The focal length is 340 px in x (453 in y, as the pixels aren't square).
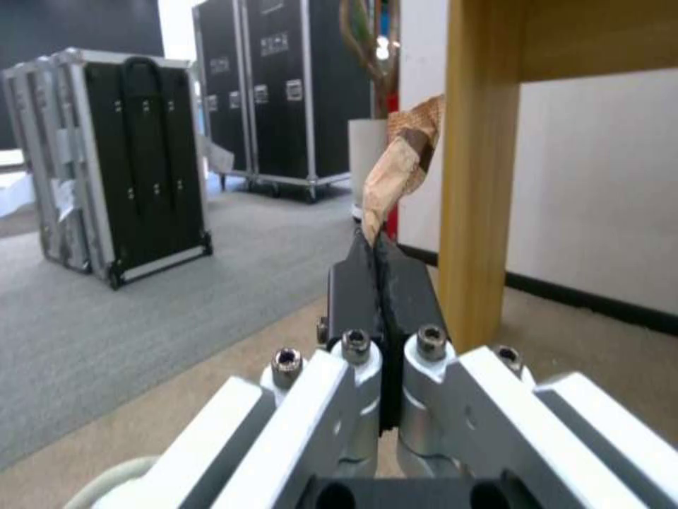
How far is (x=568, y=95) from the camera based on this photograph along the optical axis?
1.062 m

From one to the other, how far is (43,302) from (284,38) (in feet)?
5.938

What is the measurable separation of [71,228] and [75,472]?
1.117 metres

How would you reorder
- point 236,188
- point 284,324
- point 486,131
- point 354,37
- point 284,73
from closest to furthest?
point 486,131
point 284,324
point 354,37
point 284,73
point 236,188

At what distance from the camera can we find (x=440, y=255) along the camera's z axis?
0.766 metres

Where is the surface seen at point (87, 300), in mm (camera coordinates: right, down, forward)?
(-990, 139, 1319)

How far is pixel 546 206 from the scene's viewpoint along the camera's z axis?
1164 millimetres

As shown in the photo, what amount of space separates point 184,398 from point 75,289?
924 millimetres

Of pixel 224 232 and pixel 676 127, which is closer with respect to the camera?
pixel 676 127

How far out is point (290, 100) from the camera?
241.9 cm

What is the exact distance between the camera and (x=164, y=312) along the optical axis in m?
1.227

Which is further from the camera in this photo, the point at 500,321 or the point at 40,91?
the point at 40,91

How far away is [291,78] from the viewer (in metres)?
2.381

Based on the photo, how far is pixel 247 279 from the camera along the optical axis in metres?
1.448

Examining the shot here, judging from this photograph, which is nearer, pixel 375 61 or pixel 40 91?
pixel 40 91

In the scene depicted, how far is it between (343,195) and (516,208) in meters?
1.767

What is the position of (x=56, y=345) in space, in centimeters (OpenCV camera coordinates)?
(-89.2, 21.7, 105.7)

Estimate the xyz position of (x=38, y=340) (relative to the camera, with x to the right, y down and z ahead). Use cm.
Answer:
(-97.0, 21.0, 108.2)

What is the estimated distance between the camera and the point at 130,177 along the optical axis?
1.390 meters

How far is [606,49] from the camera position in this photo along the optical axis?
2.540 feet

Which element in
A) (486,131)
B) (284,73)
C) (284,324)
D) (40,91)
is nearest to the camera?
(486,131)

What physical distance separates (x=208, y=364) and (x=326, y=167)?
177.0 cm

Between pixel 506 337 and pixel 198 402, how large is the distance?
2.793ft
